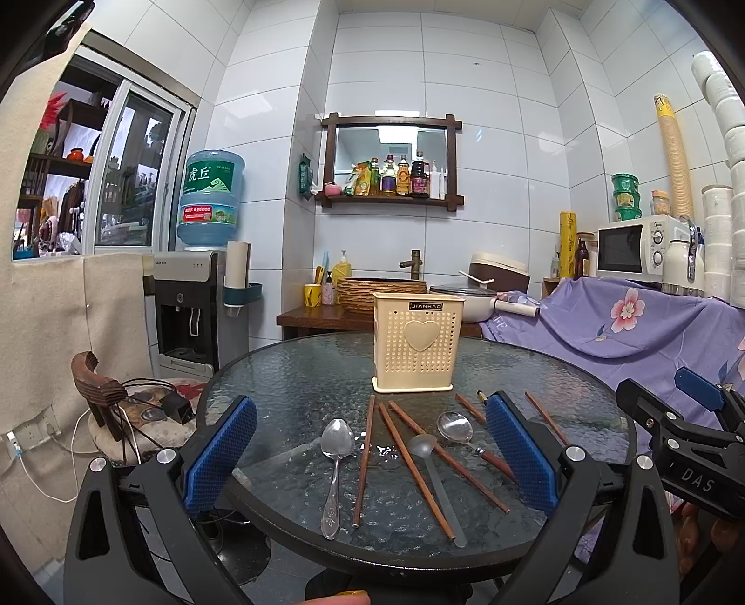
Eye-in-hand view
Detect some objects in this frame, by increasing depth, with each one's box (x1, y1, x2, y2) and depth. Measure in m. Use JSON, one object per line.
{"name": "metal spoon", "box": [320, 418, 353, 540], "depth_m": 0.283}
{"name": "metal spoon", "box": [407, 434, 467, 548], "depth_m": 0.289}
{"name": "metal spoon", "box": [437, 411, 506, 472], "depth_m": 0.316}
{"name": "cream plastic basket", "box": [372, 293, 465, 393], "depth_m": 0.438}
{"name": "blue water jug", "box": [176, 150, 244, 247], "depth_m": 0.889}
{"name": "water dispenser", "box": [154, 250, 261, 379], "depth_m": 0.925}
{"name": "white cooking pot", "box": [430, 271, 539, 323], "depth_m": 1.020}
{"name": "woven wicker basket", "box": [337, 278, 427, 314], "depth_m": 1.107}
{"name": "wood framed mirror", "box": [315, 112, 464, 212], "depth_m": 1.408}
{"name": "yellow soap bottle", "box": [332, 250, 352, 290], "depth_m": 1.438}

